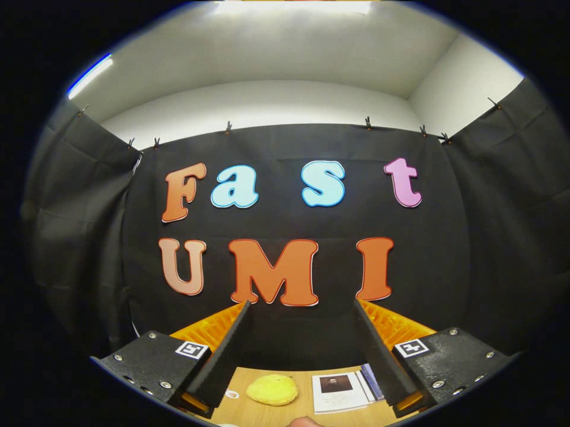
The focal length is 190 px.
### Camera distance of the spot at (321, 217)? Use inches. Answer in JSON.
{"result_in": 30.1}

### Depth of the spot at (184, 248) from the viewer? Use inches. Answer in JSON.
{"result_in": 32.0}

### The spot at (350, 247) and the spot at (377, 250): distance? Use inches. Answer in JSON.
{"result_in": 4.4}

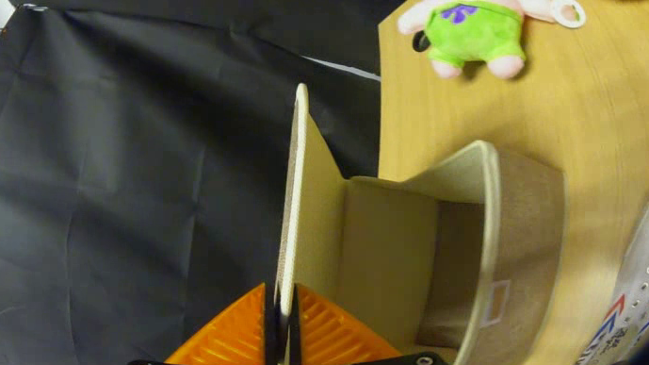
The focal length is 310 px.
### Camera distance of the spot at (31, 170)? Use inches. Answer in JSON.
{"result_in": 25.4}

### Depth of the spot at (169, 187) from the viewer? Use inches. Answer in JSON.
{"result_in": 30.7}

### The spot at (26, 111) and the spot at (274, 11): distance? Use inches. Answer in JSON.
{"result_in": 35.5}

